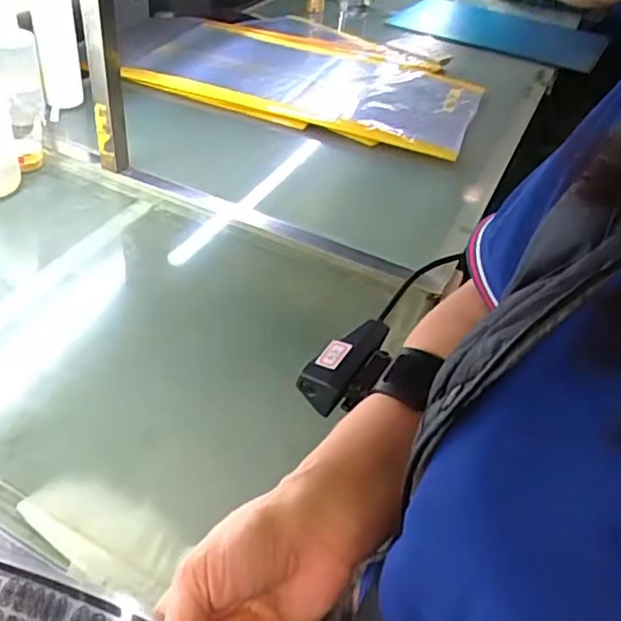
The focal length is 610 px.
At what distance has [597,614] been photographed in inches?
7.05

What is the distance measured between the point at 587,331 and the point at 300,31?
149.3 centimetres

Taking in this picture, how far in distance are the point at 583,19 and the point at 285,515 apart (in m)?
2.072

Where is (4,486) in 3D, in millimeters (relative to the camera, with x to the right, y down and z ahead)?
(-260, 149, 513)

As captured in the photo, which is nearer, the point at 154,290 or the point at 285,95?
the point at 154,290

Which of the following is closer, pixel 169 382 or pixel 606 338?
pixel 606 338

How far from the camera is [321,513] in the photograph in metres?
0.309

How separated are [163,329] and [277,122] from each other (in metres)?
0.594

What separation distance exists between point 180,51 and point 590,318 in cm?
133.7

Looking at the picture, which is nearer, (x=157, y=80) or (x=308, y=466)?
(x=308, y=466)

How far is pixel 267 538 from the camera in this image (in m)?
0.301

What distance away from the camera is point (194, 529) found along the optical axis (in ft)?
1.663

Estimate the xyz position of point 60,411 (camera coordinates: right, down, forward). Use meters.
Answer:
(-0.233, 0.093, 0.560)

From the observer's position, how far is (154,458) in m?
0.548

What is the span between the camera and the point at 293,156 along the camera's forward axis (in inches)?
57.42

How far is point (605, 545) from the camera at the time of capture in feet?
0.591

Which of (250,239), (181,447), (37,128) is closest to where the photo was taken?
(181,447)

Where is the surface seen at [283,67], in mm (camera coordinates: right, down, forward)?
(-58, -526, 1281)

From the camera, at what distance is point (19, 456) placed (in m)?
0.528

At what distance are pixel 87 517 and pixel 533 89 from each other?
50.30 inches

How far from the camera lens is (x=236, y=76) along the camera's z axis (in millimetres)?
1214

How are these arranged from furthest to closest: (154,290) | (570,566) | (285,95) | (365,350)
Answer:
(285,95), (154,290), (365,350), (570,566)

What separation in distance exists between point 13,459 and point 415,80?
109.1 cm
